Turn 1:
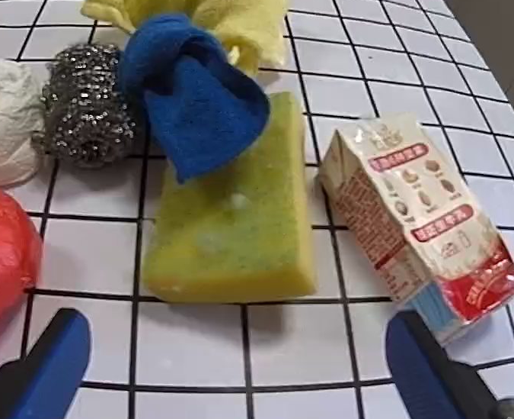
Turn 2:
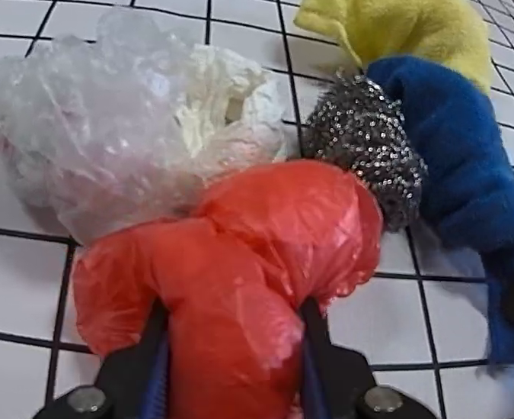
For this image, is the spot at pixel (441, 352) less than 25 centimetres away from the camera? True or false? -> true
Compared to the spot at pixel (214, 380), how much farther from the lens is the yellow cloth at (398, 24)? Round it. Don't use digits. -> fourteen centimetres
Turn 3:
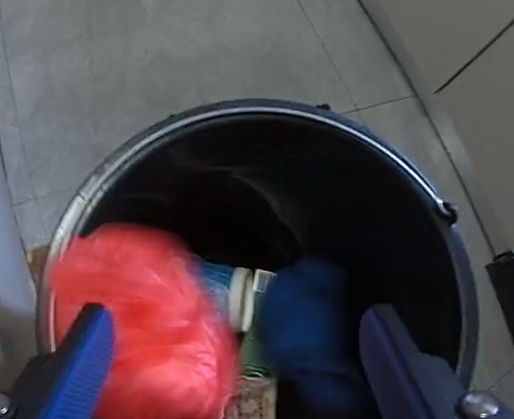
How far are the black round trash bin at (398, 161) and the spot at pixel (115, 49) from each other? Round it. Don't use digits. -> ninety-one centimetres
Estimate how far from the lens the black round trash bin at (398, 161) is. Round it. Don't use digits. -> twenty-seven centimetres
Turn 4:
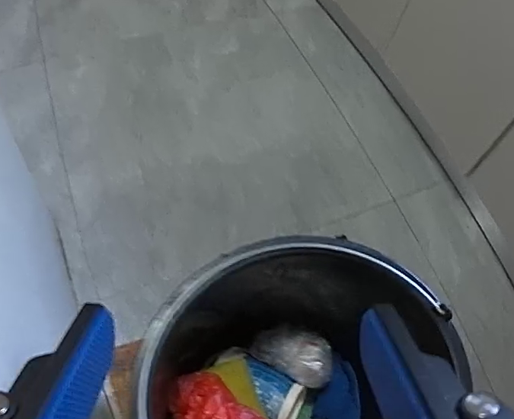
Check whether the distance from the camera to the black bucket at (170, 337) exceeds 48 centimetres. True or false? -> false
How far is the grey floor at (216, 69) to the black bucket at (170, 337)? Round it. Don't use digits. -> one hundred fifteen centimetres
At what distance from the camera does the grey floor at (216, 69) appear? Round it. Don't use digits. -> one hundred thirty-four centimetres
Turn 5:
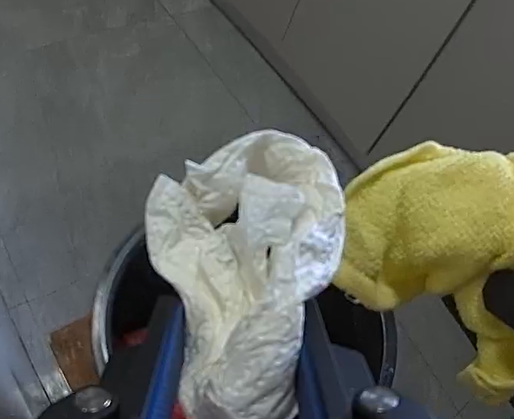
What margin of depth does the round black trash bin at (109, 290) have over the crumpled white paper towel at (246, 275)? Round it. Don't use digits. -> twenty-two centimetres
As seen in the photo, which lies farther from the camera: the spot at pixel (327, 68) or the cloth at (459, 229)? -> the spot at pixel (327, 68)
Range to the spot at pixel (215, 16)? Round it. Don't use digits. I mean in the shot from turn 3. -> one hundred eleven centimetres
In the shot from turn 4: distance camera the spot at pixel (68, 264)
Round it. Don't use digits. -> ninety-nine centimetres
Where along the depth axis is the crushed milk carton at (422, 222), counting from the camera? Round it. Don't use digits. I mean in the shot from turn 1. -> twenty centimetres
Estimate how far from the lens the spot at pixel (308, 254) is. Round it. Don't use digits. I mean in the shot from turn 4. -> thirty-four centimetres
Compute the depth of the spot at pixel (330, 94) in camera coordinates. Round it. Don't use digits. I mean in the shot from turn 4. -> one hundred thirty-six centimetres
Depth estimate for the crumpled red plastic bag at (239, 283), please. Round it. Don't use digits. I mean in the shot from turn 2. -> ten centimetres
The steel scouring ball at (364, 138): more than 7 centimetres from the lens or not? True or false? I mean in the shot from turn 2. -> true
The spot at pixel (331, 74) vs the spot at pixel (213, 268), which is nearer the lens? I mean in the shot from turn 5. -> the spot at pixel (213, 268)
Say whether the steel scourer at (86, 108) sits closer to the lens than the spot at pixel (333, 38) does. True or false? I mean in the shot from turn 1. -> true
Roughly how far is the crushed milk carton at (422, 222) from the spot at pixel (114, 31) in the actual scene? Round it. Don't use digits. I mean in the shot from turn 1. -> twenty-three centimetres
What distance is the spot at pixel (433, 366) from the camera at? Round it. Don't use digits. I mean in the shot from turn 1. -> nine centimetres
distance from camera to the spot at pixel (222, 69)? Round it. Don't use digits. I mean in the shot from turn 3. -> one hundred seven centimetres
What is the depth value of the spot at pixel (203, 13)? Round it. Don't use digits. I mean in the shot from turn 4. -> one hundred forty-six centimetres
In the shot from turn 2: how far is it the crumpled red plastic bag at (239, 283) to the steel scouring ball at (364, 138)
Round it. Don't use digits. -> nine centimetres
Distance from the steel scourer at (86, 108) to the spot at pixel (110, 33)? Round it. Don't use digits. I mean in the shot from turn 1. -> twelve centimetres
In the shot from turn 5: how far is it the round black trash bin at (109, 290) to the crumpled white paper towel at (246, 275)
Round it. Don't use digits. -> twenty-four centimetres
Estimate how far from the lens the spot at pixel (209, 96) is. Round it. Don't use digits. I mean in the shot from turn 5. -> one hundred thirty-nine centimetres
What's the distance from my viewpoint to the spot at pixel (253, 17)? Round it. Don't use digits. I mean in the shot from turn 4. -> one hundred forty-eight centimetres
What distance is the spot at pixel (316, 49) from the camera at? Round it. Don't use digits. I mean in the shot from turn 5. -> one hundred thirty centimetres
